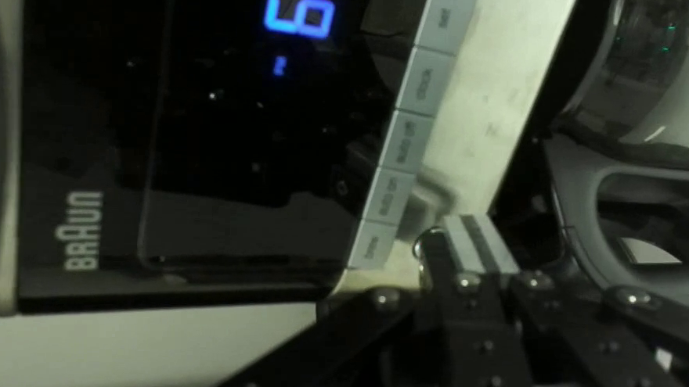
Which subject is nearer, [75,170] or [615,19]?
[75,170]

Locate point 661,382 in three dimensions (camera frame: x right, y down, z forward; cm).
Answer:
(5.1, 3.0, 9.0)

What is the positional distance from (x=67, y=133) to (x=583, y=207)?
16.5 cm

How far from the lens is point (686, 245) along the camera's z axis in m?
0.28

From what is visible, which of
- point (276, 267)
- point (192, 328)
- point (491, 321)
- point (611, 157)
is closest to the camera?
point (491, 321)

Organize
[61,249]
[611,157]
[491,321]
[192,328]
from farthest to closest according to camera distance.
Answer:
[192,328] → [611,157] → [61,249] → [491,321]

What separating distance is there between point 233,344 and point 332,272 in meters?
0.35

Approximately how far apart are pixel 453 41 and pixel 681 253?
0.21 meters

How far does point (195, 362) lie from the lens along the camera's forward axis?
0.49 m

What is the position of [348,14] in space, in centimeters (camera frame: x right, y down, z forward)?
(0.1, -4.3, 13.7)

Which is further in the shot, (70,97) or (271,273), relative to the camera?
(271,273)

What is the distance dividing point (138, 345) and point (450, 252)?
39.0 centimetres

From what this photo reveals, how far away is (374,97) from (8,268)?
0.10 metres

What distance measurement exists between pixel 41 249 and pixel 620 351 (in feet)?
0.40

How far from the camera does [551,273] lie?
0.656 feet

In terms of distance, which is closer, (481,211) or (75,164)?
(75,164)

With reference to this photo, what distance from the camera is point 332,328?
111 millimetres

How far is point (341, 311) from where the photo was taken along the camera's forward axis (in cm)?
11.7

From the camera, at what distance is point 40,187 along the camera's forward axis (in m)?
0.13

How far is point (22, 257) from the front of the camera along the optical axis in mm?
133

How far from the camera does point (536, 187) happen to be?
0.672 feet

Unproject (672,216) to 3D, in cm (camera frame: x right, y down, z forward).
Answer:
(16.6, 1.2, 28.4)

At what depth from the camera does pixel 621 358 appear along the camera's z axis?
0.10 meters
